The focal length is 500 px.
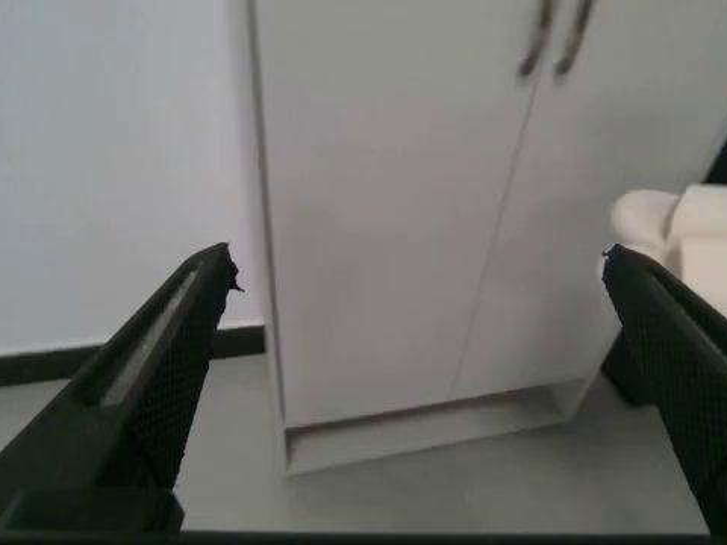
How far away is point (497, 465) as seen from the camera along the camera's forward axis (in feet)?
2.457

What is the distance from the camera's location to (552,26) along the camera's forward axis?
37.1 cm

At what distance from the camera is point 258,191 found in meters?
0.390

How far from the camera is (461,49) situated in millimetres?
363

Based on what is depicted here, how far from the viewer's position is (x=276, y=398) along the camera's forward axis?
0.569 m

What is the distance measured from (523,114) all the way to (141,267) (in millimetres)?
543

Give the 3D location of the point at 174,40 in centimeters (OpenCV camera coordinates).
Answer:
(-20.3, -25.0, 54.0)

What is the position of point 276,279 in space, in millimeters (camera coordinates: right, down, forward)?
(-79, 6, 453)

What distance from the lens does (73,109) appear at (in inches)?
21.93

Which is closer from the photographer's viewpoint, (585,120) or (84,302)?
(585,120)

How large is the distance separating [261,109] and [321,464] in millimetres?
531

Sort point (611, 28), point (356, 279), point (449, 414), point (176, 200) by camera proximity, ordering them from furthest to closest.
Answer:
point (449, 414)
point (176, 200)
point (356, 279)
point (611, 28)

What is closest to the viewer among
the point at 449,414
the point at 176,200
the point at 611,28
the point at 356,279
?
the point at 611,28

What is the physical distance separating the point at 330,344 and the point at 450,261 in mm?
155

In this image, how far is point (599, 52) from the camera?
0.396 m

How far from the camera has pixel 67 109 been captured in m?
0.556

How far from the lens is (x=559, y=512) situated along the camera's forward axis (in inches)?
27.77

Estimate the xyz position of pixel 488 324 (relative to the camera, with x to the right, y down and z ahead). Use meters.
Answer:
(0.149, 0.062, 0.587)

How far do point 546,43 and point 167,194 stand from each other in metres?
0.480

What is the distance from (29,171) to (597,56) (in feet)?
2.005

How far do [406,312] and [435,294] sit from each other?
3.7 cm

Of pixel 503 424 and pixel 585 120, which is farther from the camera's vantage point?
pixel 503 424

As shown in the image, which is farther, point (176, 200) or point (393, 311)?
point (176, 200)
